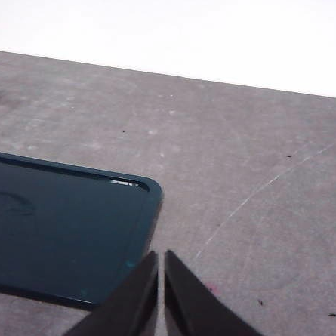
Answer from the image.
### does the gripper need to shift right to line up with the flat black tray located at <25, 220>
No.

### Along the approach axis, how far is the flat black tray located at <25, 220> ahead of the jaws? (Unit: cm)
16.2

